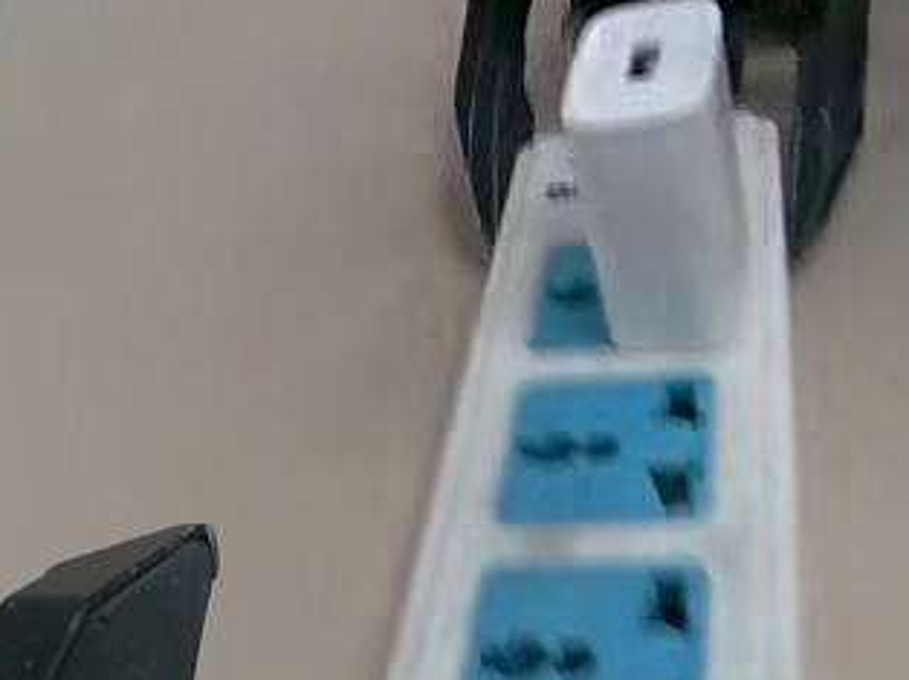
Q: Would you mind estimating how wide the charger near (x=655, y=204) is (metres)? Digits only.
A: 0.025
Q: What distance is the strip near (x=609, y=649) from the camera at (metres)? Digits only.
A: 0.157
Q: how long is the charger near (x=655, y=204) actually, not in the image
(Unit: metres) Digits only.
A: 0.057
